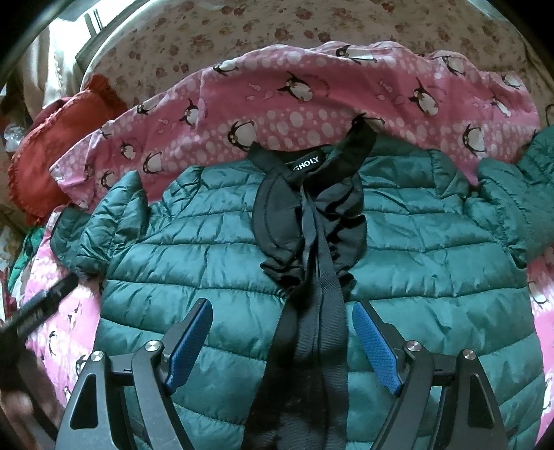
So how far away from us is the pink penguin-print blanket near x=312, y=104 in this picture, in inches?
10.0 inches

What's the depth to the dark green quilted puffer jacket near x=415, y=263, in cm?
14.3 centimeters

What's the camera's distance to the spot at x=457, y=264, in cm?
13.1 centimeters

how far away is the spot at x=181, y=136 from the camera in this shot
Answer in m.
0.315 meters

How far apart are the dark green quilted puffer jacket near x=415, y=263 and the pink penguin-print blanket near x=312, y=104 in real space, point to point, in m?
0.249 meters

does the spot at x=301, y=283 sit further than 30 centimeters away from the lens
no

